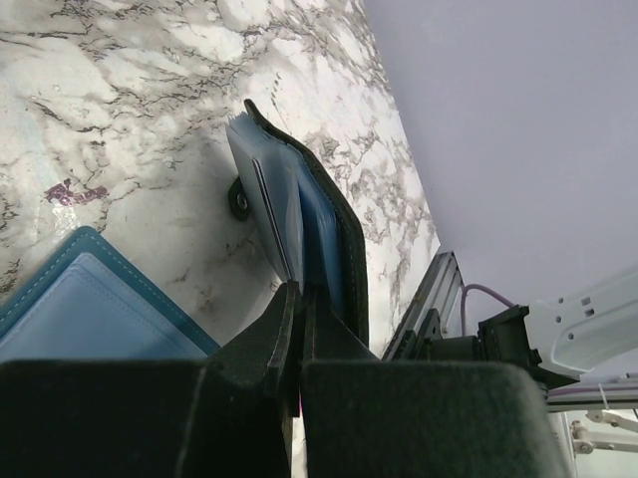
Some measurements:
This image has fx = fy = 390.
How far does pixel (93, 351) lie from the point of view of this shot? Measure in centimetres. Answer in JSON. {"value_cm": 14.0}
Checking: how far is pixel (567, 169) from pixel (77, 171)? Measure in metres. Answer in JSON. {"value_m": 0.668}
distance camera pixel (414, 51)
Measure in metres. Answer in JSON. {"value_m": 0.640}
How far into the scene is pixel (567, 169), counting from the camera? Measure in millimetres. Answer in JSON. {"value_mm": 609}
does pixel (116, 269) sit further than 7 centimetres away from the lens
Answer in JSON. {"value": true}
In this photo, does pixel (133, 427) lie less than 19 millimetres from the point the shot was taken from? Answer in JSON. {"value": false}
